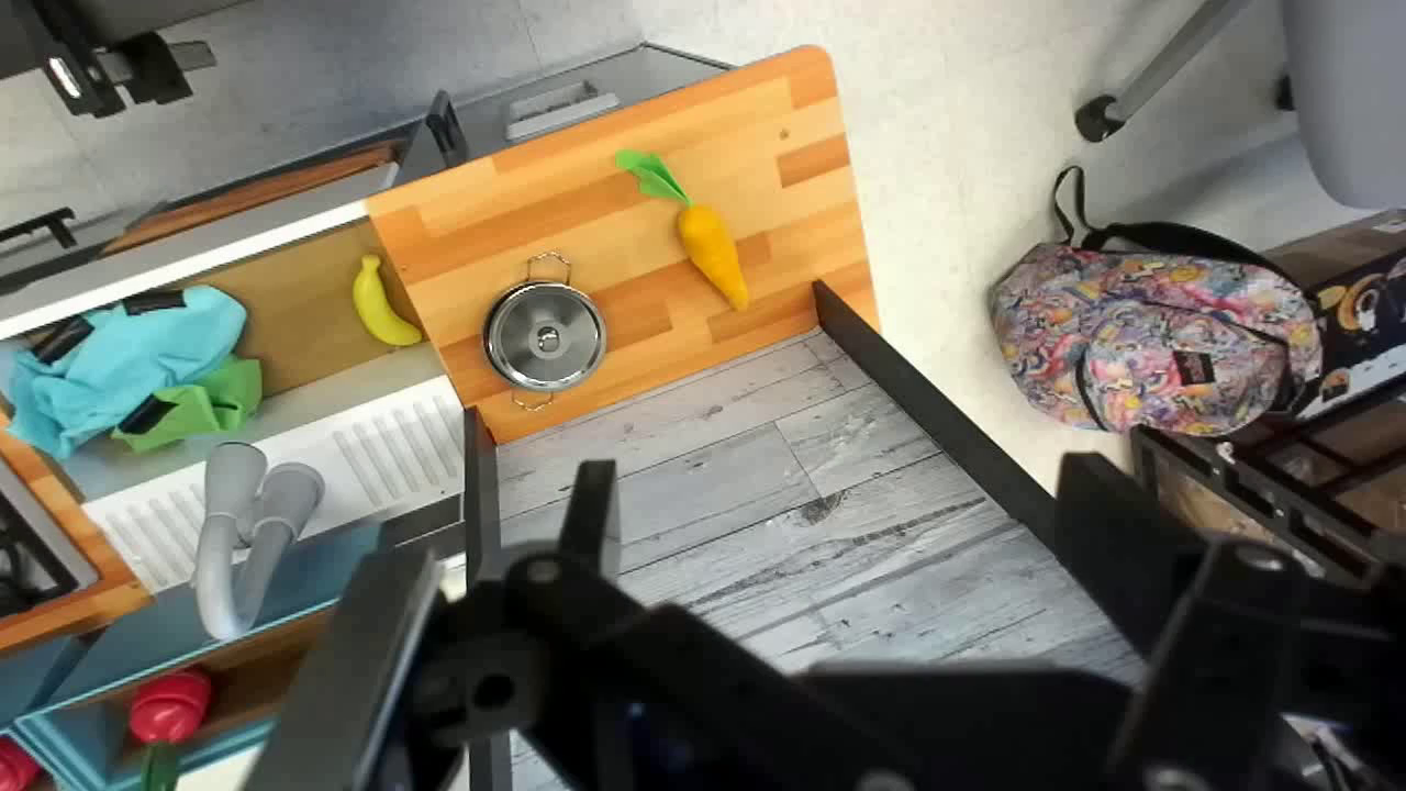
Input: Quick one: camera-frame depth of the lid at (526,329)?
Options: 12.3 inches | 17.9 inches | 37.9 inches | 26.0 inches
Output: 26.0 inches
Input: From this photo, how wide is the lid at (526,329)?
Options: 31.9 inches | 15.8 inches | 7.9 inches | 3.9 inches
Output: 3.9 inches
